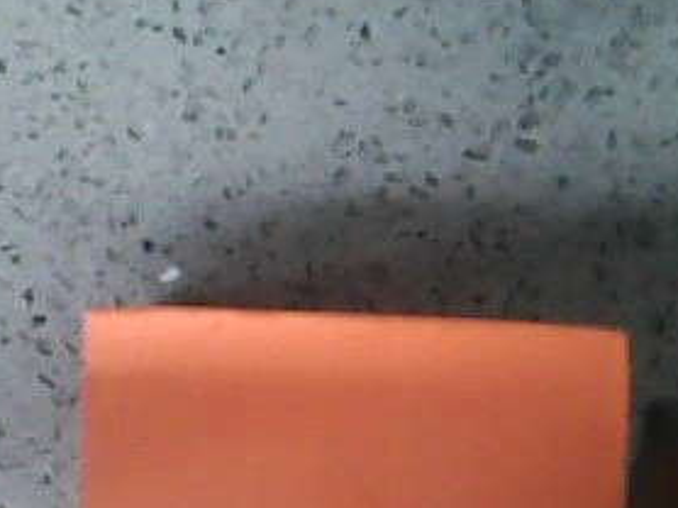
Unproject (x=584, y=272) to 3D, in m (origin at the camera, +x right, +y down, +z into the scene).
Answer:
(0.039, 0.003, 0.195)

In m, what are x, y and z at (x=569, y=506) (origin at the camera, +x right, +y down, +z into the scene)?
(0.024, 0.026, 0.132)

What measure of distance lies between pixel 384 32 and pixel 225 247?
0.04m

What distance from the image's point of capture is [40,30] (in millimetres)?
193

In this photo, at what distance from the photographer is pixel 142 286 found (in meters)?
0.19

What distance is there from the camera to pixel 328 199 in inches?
7.62

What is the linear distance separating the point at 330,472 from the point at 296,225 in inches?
2.70

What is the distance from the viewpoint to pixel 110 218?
0.628 ft

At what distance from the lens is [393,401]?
131 mm

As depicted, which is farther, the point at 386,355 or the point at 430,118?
the point at 430,118

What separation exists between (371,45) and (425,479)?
8.7cm

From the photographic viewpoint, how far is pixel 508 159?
0.20 metres

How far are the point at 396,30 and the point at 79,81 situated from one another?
2.07 inches

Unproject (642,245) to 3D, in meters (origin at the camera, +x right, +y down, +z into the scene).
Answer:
(0.048, -0.002, 0.196)

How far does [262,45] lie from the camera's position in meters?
0.20

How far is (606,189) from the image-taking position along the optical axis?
196 millimetres

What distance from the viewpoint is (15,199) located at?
191 mm

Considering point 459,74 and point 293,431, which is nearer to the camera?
point 293,431

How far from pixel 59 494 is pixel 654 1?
0.12 meters

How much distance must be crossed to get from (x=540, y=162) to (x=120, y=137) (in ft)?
0.22

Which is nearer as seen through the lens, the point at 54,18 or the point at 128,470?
the point at 128,470
